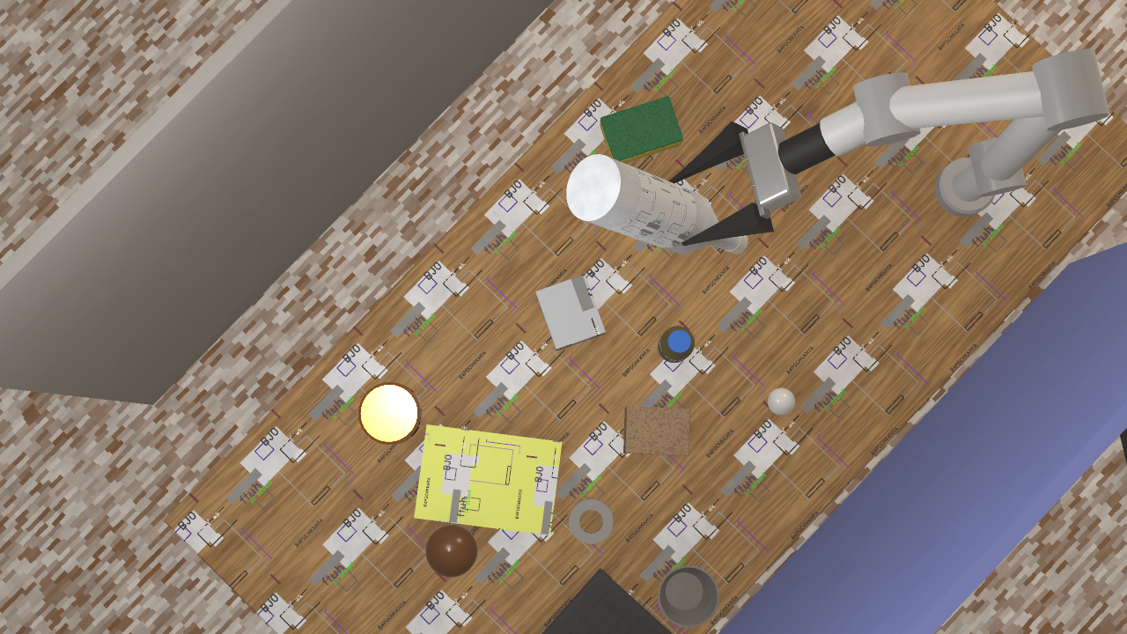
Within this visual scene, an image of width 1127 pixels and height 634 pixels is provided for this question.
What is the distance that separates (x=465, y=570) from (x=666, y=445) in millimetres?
316

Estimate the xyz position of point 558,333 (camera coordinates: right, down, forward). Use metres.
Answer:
(-0.007, 0.022, 2.096)

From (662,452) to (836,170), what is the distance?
0.472 meters

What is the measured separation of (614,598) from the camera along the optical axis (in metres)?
2.074

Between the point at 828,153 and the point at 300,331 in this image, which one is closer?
the point at 828,153

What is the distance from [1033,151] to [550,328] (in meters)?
0.691

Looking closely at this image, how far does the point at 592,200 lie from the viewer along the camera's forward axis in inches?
66.86

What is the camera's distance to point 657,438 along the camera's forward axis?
6.676 ft

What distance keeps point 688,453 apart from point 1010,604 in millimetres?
1015

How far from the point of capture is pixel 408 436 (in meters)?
2.078

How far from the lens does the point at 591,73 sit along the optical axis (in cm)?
283.5

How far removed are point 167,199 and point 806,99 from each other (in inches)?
34.82

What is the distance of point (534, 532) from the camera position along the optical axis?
208.9 centimetres

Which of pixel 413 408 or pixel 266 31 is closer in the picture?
pixel 266 31

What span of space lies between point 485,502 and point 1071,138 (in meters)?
0.962

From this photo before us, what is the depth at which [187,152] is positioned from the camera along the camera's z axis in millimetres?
1913

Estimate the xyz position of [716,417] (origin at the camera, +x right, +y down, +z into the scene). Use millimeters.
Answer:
(211, 139, 2112)

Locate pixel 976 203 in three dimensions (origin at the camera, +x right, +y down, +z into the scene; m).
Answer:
(0.567, -0.155, 2.102)

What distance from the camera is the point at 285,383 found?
2.787 meters

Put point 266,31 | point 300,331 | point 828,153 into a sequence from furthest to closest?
1. point 300,331
2. point 266,31
3. point 828,153

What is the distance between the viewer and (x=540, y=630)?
6.848 ft

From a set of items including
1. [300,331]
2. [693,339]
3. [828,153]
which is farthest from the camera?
[300,331]

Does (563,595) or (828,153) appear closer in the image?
(828,153)
